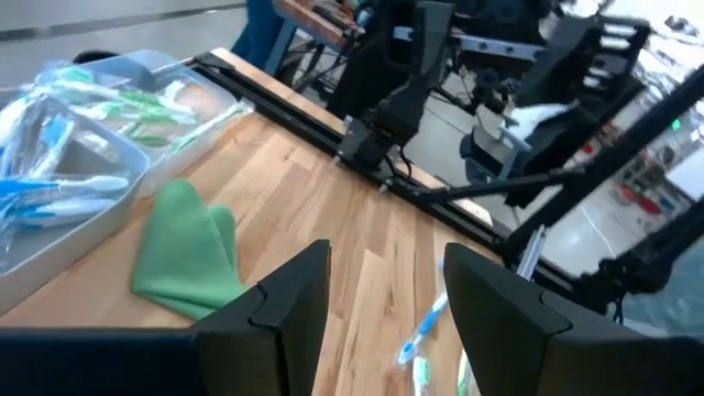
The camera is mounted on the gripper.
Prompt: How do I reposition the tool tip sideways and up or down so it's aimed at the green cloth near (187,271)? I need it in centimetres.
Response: 18.0 left; 13.5 down

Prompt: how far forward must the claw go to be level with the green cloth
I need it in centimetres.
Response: 21.7

